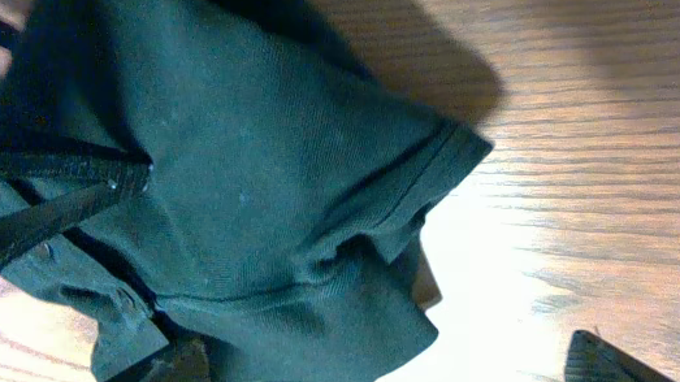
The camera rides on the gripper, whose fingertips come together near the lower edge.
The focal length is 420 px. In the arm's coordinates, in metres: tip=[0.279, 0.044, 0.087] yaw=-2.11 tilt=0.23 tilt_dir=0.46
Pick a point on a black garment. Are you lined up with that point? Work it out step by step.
Black garment: pixel (208, 79)
Spot straight below the gripper: (427, 225)
Gap right in the picture: about -0.085 m
Gap up in the picture: about 0.061 m
Picture right, in the arm's axes = (cos(yaw), sin(yaw)) = (cos(-2.11), sin(-2.11)) = (-0.513, -0.858)
Picture up, in the arm's axes = (-sin(yaw), cos(yaw)) = (0.858, -0.513)
Move = gap right * picture right + gap up * picture up = -0.085 * (-0.513, -0.858) + 0.061 * (0.858, -0.513) = (0.096, 0.042) m
Goal = tip + move = (0.279, 0.044) + (0.096, 0.042) = (0.375, 0.086) m
Length of the move = sqrt(0.096^2 + 0.042^2) = 0.105 m
Lined up (within 0.02 m)? 0.105 >= 0.02, so no
